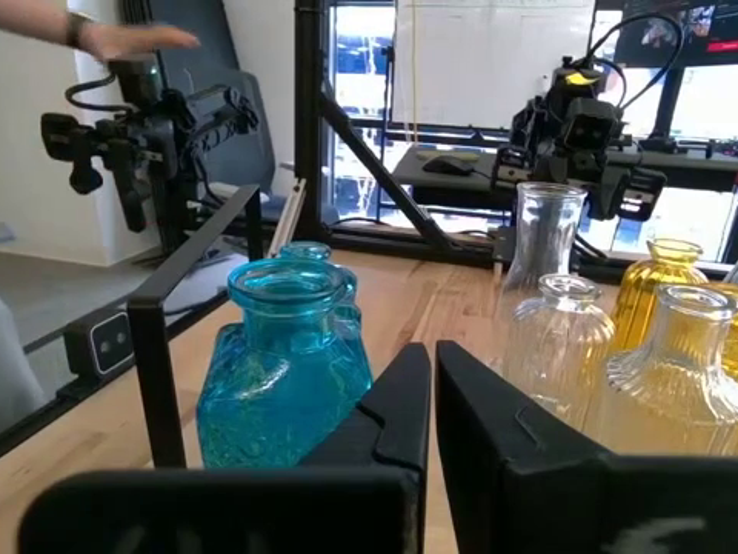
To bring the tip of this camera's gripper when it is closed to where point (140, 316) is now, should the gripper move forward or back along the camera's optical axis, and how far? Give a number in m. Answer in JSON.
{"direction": "forward", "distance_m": 0.047}

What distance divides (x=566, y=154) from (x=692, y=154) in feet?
2.40

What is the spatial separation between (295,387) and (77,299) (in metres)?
2.91

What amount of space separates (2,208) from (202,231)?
11.571 feet

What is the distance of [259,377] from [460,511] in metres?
0.12

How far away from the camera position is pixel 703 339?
19.9 centimetres

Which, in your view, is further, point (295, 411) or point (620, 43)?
point (620, 43)

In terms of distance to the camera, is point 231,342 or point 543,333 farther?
point 543,333

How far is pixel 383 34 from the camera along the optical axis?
10.356 feet

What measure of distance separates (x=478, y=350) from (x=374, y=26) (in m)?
3.13

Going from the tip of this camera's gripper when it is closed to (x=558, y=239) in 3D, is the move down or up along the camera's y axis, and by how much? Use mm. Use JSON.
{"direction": "up", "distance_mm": 45}

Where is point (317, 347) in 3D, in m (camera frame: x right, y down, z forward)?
(-0.020, 0.027, 0.194)

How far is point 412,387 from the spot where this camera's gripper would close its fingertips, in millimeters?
29

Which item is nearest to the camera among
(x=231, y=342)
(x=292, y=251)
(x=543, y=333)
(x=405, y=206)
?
(x=231, y=342)

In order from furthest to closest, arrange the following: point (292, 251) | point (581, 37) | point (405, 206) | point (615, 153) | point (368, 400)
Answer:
point (581, 37) > point (405, 206) > point (615, 153) > point (292, 251) > point (368, 400)

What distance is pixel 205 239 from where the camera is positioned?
219 millimetres

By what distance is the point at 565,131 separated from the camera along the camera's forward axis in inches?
21.63

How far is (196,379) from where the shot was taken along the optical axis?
438mm

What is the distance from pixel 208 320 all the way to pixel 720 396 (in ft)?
1.54

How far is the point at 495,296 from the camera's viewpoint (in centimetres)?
65.1

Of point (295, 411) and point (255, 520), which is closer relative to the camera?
point (255, 520)

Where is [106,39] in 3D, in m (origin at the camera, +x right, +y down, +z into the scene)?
(-0.350, -0.317, 0.672)

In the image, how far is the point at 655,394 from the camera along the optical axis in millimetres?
205

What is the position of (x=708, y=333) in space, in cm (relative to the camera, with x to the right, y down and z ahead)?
(13.8, 2.3, 19.8)

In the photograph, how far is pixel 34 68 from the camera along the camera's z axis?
2.63 metres

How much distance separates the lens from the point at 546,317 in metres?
0.29

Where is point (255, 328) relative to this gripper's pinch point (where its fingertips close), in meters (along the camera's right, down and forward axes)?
(-0.057, 0.001, 0.083)
